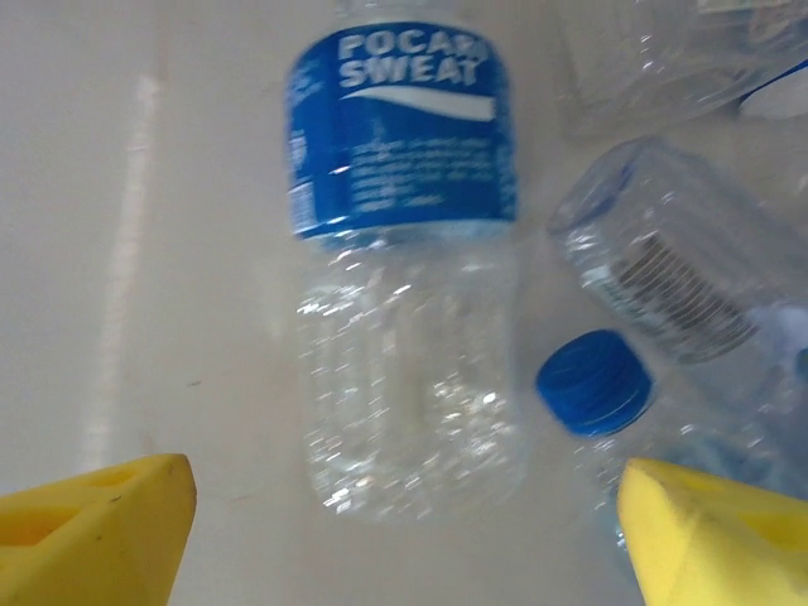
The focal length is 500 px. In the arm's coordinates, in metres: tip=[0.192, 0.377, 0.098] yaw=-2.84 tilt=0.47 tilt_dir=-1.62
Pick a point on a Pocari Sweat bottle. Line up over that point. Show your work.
Pocari Sweat bottle: pixel (405, 291)
Going straight down, the gripper lands at: (368, 394)
Gap right in the picture ≈ 0.013 m
Gap up in the picture ≈ 0.037 m
Picture right, in the arm's axes = (cos(yaw), sin(yaw)) = (cos(-2.84), sin(-2.84)) = (-0.955, -0.297)
Picture up, in the arm's axes = (-sin(yaw), cos(yaw)) = (0.297, -0.955)
Move = gap right × picture right + gap up × picture up = 0.013 × (-0.955, -0.297) + 0.037 × (0.297, -0.955) = (-0.001, -0.039) m
New position = tip + move = (0.192, 0.377) + (-0.001, -0.039) = (0.191, 0.338) m
Distance to move = √((-0.001)² + (-0.039)²) = 0.039 m
Lined up to begin with (within 0.02 m)? 0.039 ≥ 0.02, so no
